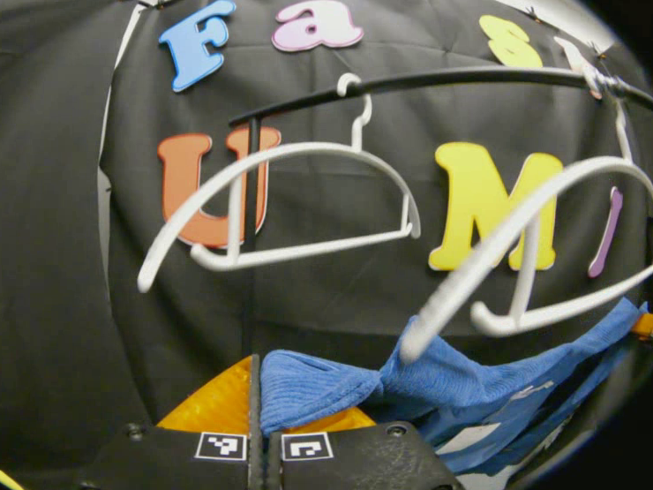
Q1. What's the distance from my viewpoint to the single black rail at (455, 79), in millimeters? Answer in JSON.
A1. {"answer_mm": 168}

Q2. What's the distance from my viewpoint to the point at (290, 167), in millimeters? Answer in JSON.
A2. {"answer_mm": 520}

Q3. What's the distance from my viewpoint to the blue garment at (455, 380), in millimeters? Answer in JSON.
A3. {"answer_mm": 118}

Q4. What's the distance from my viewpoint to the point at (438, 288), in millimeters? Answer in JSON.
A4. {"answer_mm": 528}

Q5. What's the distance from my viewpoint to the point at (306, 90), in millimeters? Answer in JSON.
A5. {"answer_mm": 491}

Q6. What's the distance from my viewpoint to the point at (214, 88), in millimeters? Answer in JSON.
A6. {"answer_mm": 491}

